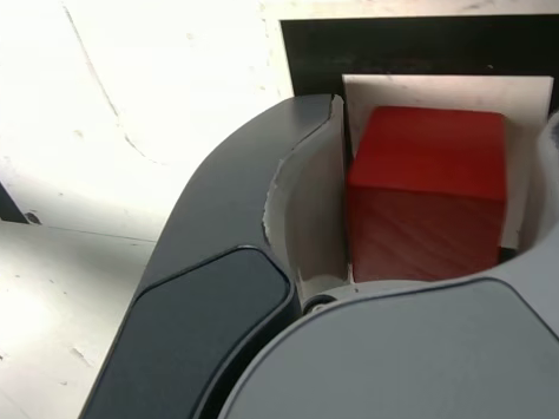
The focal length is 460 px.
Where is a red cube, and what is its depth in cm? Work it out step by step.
Pixel: (426, 183)
Edge pixels: (347, 194), (505, 194)
Size in the image = 505 - 347 = 158 px
Physical size: about 3.9 cm
Distance from the camera = focal length * physical size / size in the image = 460 * 3.9 / 158 = 11.4 cm
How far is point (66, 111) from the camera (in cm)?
18.9
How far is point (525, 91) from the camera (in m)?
0.133
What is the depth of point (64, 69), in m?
0.176
